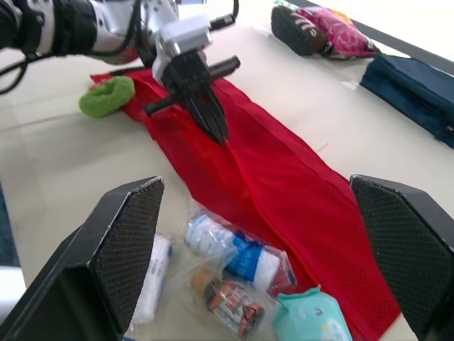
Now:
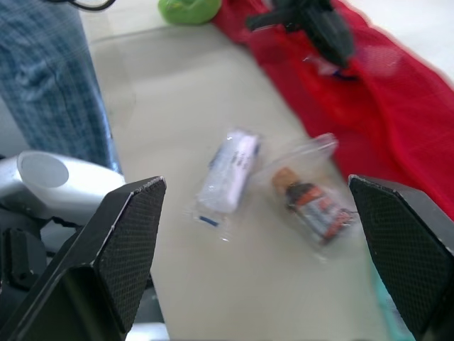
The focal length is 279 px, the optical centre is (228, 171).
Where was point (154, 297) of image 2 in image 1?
out of view
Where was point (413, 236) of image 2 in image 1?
on the gripper
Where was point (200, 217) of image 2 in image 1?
hidden
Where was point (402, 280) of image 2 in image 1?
on the gripper
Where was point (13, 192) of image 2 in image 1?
out of view
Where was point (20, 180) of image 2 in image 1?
out of view
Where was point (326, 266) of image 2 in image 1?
out of view
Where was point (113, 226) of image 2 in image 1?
on the gripper
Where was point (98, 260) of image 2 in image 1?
on the gripper
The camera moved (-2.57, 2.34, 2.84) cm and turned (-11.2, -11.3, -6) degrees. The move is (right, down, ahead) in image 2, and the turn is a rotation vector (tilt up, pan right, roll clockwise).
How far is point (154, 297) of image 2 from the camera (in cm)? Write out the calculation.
In image 1: out of view, so can't triangulate
Depth ≈ 17.8 cm
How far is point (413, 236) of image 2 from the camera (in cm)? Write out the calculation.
In image 1: it moves with the camera, so can't triangulate
Depth ≈ 6.6 cm
